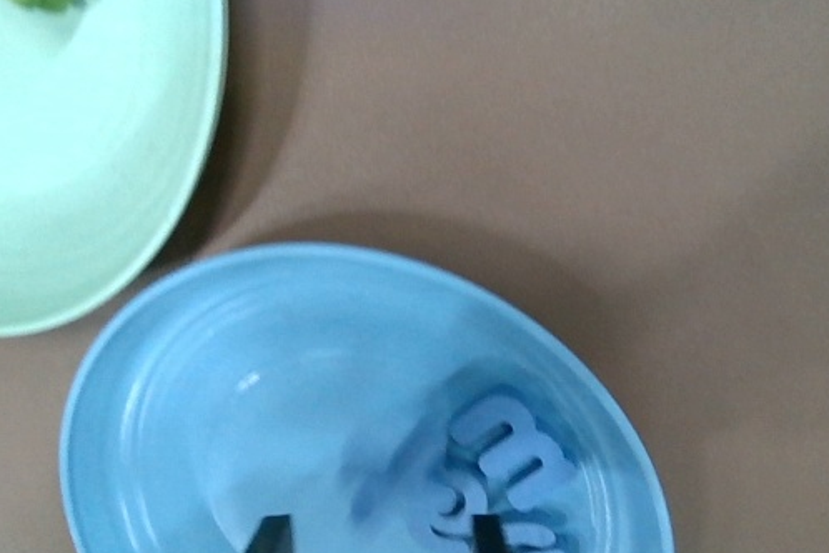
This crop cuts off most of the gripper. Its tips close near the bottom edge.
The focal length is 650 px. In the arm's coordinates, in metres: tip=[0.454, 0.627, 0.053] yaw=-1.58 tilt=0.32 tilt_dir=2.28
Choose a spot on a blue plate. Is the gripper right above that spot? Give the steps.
Blue plate: at (283, 378)
Where the gripper would land: (425, 446)
Error right in the picture: about -0.049 m
Error up in the picture: about 0.020 m
Picture right, in the arm's axes = (cos(yaw), sin(yaw)) = (cos(-1.58), sin(-1.58)) = (-0.009, -1.000)
Picture up, in the arm's axes = (-sin(yaw), cos(yaw)) = (1.000, -0.009)
Move = error right * picture right + error up * picture up = -0.049 * (-0.009, -1.000) + 0.020 * (1.000, -0.009) = (0.020, 0.049) m
Target = tip + move = (0.454, 0.627) + (0.020, 0.049) = (0.474, 0.676) m
Length of the move = sqrt(0.020^2 + 0.049^2) = 0.053 m
Lined up (within 0.02 m)? 0.053 >= 0.02, so no
